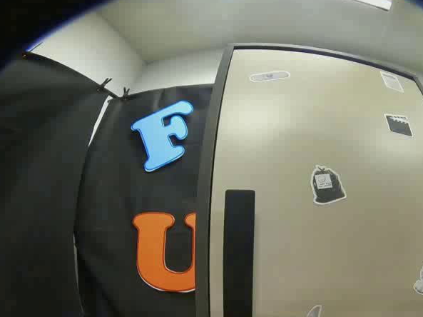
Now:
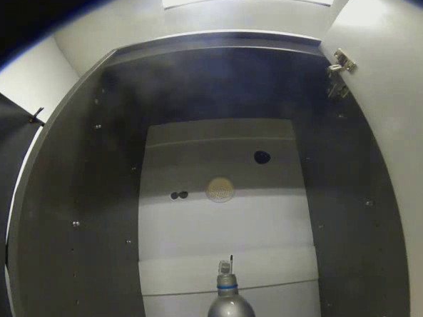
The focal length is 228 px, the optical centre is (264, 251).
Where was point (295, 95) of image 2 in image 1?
hidden
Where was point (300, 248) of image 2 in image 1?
hidden
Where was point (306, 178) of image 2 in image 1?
hidden
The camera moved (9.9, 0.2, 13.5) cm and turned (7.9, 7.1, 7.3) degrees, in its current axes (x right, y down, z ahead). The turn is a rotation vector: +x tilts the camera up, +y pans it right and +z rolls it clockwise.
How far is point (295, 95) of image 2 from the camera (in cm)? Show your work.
Same point in image 1: hidden, so can't triangulate
Depth ~ 35.3 cm
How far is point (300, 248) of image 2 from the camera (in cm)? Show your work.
Same point in image 1: hidden, so can't triangulate
Depth ~ 40.5 cm
